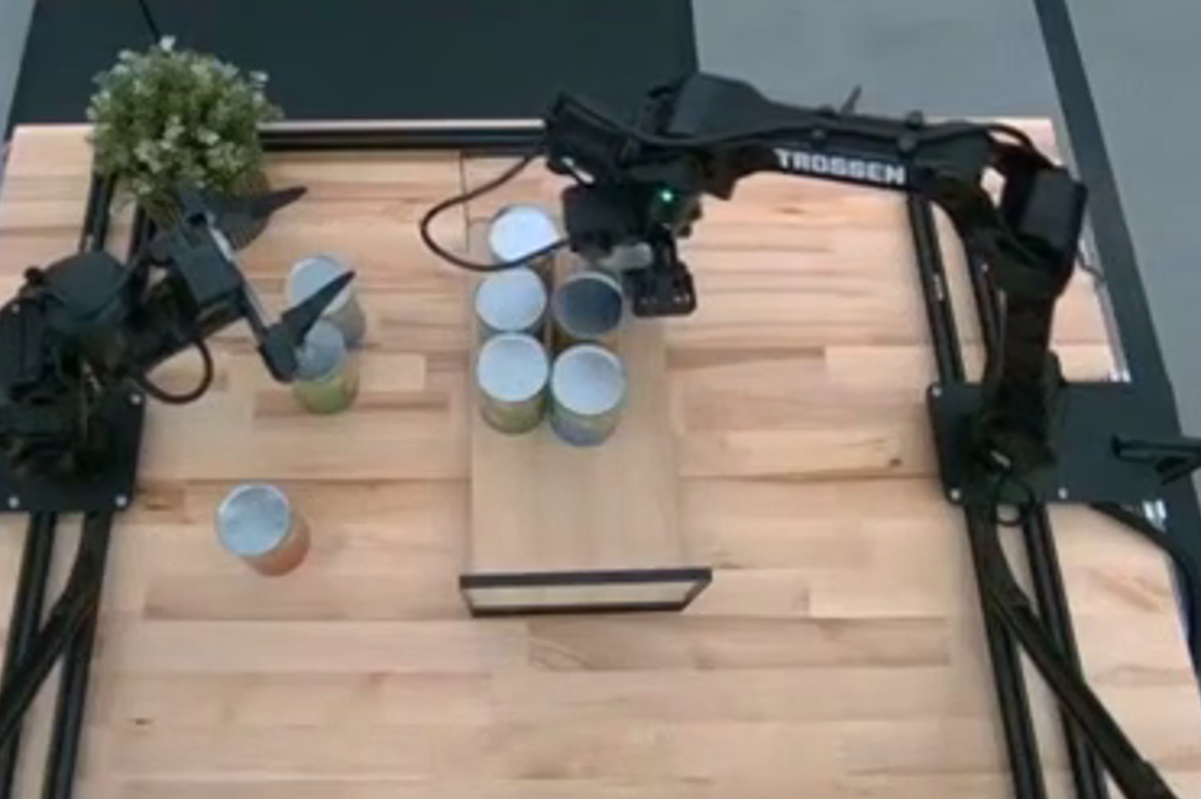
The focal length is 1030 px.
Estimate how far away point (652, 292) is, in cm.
90.4
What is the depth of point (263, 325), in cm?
82.3
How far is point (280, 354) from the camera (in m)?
0.808
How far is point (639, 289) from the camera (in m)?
0.906
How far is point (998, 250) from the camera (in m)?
0.705
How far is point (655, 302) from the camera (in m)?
0.901
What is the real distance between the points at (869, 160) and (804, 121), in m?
0.056
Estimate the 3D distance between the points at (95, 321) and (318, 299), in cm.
17.3
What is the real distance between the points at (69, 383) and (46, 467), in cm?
18.9
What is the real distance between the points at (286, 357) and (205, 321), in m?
0.068
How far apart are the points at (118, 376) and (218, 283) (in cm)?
12.9
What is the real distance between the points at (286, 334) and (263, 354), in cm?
2.3
